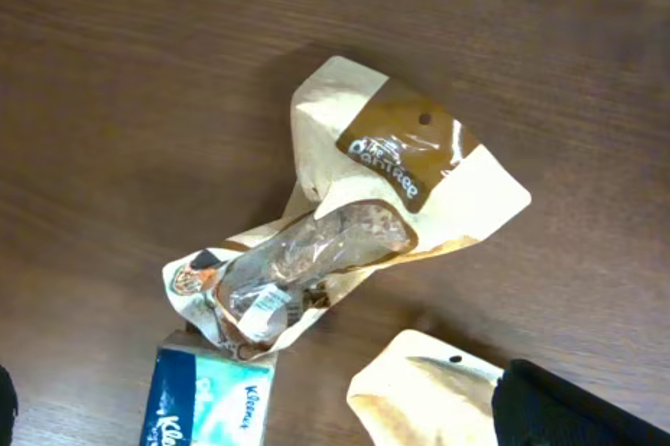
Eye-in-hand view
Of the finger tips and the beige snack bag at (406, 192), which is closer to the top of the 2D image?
The beige snack bag at (406, 192).
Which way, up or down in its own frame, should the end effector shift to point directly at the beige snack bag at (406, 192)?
Down.
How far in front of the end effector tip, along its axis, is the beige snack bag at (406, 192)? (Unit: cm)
20.0 centimetres.
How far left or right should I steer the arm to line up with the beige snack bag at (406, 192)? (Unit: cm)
Right: 8.7 centimetres.
